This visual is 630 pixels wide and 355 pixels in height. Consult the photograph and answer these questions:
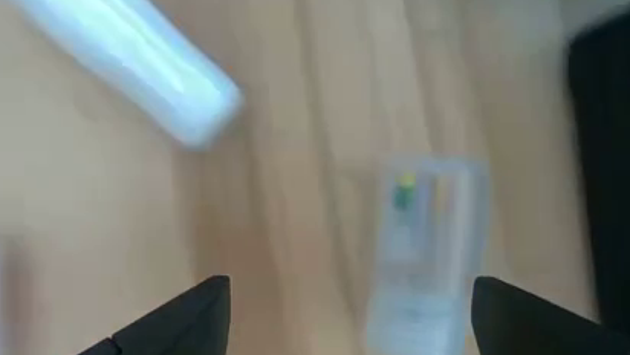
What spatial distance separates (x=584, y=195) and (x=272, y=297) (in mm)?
117

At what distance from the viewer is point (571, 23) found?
181mm

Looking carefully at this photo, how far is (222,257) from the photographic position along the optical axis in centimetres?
16.5

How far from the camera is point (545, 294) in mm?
180

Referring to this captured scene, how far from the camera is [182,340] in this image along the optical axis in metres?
0.075

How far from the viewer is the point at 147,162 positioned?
0.162 metres

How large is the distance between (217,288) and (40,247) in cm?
9.2

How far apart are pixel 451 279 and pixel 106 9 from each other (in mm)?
139

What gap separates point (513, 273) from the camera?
0.178m

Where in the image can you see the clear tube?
(425, 260)

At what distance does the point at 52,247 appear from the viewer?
6.23 inches

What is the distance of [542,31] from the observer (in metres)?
0.180

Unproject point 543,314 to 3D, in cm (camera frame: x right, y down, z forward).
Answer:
(3.8, 2.3, 8.2)

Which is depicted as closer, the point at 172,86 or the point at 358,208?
the point at 172,86

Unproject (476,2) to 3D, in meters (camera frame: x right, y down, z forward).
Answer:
(0.056, -0.061, 0.177)

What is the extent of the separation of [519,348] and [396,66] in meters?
0.112

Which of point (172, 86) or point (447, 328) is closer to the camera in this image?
point (172, 86)

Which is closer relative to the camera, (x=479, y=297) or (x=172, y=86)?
(x=479, y=297)
